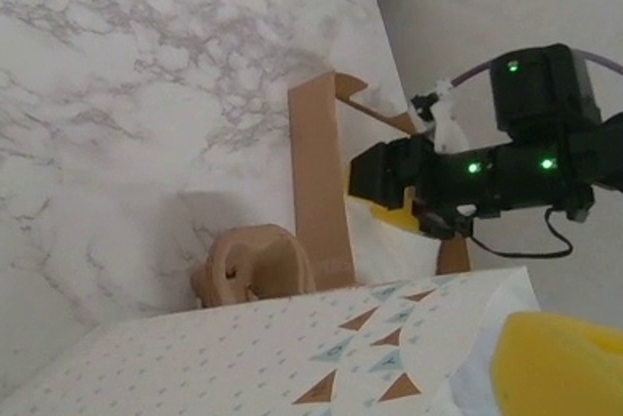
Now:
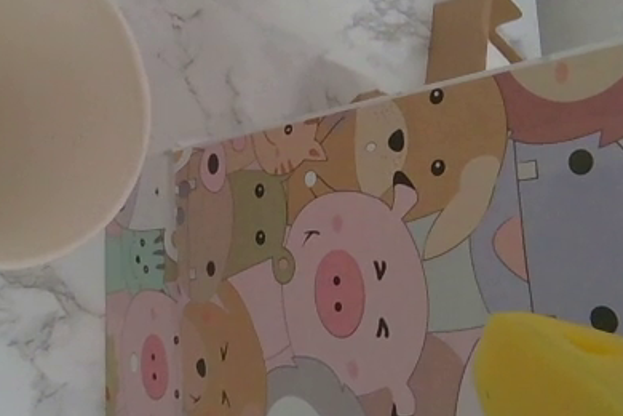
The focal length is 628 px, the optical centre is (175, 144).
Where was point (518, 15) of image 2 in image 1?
[364, 85]
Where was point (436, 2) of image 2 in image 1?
[289, 88]
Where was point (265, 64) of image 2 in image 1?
[125, 225]
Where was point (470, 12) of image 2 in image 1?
[318, 97]
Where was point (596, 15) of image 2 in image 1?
[445, 42]
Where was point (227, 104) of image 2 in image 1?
[93, 282]
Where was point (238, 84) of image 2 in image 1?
[101, 256]
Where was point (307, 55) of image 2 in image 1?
[166, 197]
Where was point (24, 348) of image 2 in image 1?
out of view
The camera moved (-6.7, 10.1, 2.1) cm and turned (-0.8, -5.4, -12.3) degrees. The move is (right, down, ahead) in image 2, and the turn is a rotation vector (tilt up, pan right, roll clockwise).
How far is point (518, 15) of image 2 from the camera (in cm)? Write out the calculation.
In image 1: (364, 85)
Lens distortion: small
Without the rotation = (364, 85) rotated by (0.8, 5.4, 12.3) degrees = (440, 124)
Parallax in y = 124 − 15 = 109 px
Pixels from centre = 124 − 144 = -20 px
Depth = (focal length × move down − pixels from centre × move ahead) / parallax = (628 × 10.1 − (-20) × 2.1) / 109 = (6342.8 − (-42)) / 109 = 6384.8 / 109 = 58.6 cm
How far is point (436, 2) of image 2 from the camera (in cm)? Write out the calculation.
In image 1: (289, 88)
Lens distortion: small
Without the rotation = (289, 88) rotated by (0.8, 5.4, 12.3) degrees = (362, 110)
Parallax in y = 110 − 2 = 108 px
Pixels from centre = 110 − 144 = -34 px
Depth = (focal length × move down − pixels from centre × move ahead) / parallax = (628 × 10.1 − (-34) × 2.1) / 108 = (6342.8 − (-71.4)) / 108 = 6414.2 / 108 = 59.4 cm
